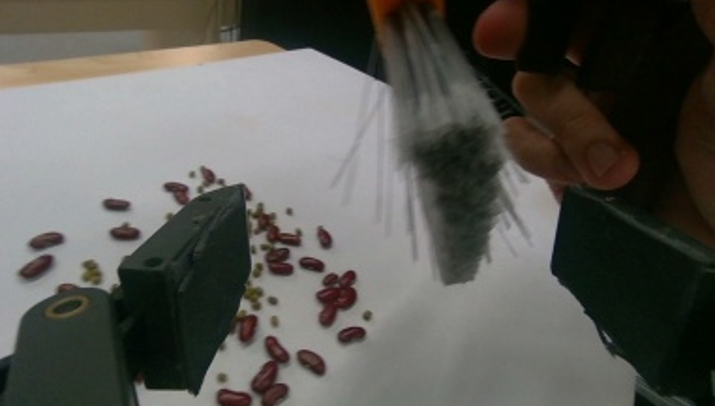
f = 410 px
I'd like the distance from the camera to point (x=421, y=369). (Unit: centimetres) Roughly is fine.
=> It's 21 centimetres away.
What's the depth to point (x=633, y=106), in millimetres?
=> About 131 millimetres from the camera.
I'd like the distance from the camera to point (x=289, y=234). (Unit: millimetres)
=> 269 millimetres or so.
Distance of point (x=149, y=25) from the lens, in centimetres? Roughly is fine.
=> That's 148 centimetres.
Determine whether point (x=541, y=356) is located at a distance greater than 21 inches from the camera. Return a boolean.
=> False
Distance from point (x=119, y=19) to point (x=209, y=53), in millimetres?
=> I get 1130 millimetres.
